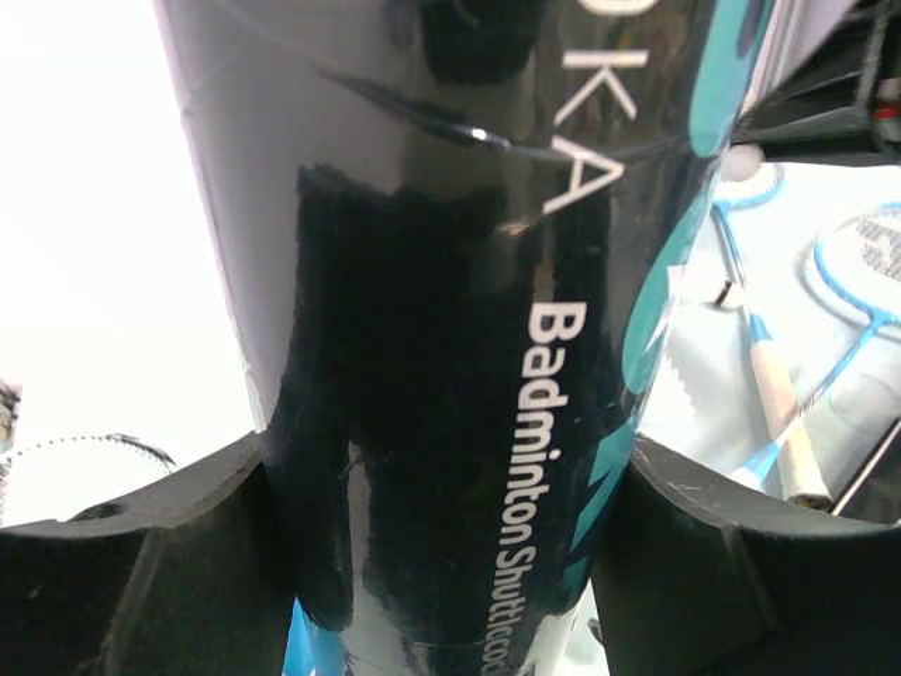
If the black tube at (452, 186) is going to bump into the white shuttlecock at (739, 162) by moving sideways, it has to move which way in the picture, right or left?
right
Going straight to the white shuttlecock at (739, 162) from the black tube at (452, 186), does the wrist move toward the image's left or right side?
right
